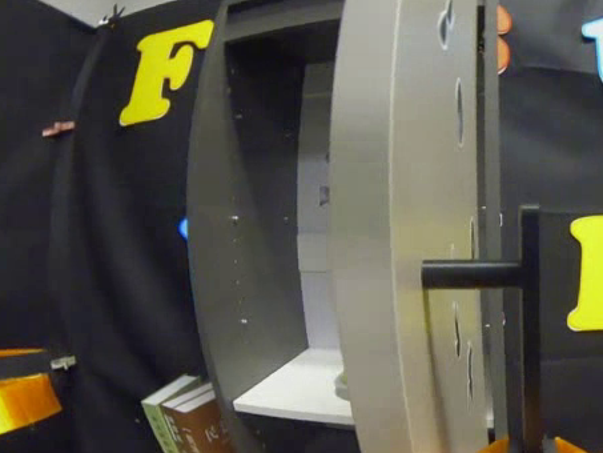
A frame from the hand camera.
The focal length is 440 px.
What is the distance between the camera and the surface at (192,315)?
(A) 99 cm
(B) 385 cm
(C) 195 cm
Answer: (A)
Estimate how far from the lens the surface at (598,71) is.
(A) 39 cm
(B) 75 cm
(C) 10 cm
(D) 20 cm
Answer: (B)
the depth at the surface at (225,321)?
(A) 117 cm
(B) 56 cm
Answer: (B)
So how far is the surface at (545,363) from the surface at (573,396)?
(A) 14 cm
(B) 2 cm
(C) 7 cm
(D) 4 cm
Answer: (A)
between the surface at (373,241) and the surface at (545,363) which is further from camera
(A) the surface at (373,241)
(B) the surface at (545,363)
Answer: (B)
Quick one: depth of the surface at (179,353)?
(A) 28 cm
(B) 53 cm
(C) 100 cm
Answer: (C)
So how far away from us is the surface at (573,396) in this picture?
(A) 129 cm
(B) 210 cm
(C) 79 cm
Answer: (C)
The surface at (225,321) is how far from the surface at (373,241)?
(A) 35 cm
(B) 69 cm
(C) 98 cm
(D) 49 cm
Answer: (D)
